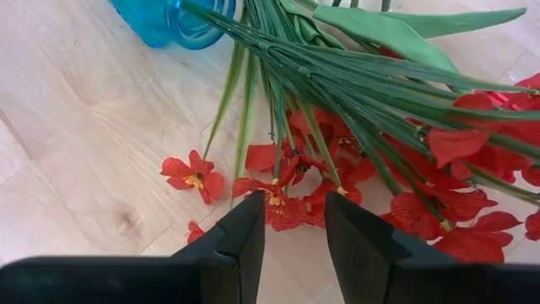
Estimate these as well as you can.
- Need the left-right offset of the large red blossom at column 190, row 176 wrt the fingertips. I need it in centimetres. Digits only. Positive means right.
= -5.8
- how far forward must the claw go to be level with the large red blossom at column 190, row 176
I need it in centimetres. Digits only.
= 5.1
